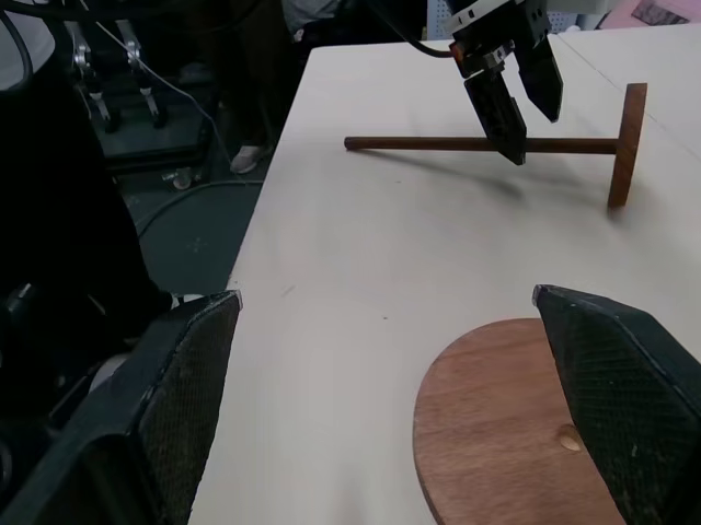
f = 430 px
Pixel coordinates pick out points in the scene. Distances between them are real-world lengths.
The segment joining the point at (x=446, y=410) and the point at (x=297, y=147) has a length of 12 inches.
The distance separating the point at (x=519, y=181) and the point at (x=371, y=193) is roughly 5 inches.
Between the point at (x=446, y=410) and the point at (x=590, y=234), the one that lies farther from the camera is the point at (x=590, y=234).
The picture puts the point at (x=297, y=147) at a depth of 17 inches.
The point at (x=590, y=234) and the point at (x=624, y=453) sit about 11 inches from each other.
